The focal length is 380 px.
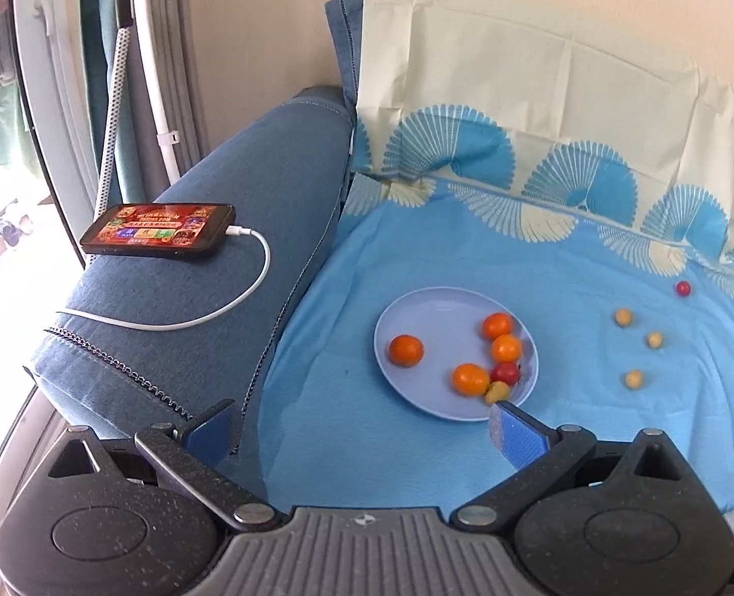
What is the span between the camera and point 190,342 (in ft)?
0.87

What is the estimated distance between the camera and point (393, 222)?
24.14 inches

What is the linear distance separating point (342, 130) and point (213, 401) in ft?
1.75

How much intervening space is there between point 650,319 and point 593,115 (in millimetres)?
394

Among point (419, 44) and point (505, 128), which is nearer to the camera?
point (419, 44)

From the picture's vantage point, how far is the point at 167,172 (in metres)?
0.72

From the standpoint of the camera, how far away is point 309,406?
37.3 centimetres

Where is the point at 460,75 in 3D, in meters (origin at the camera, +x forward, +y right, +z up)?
(0.584, 0.166, 0.403)

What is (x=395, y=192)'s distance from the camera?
67.5 centimetres

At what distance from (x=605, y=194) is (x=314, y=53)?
716 millimetres

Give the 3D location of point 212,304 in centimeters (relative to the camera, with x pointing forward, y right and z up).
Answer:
(29.1, -12.5, -0.4)

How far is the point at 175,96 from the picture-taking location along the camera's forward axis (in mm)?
753

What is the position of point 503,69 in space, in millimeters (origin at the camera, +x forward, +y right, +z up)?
(564, 245, 416)

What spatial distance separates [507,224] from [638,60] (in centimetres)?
46.0

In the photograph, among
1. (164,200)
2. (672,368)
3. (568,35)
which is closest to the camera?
(164,200)

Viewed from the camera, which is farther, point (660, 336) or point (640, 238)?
point (640, 238)

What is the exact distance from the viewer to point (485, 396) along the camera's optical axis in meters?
0.38

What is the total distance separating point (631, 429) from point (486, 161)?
52.4 cm

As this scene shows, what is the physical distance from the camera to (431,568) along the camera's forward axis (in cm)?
4.4

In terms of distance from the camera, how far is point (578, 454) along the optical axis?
7.4cm

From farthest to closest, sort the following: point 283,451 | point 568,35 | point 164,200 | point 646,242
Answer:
point 646,242
point 568,35
point 164,200
point 283,451

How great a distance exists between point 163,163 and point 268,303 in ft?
1.87

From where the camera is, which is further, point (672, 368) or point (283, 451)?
point (672, 368)
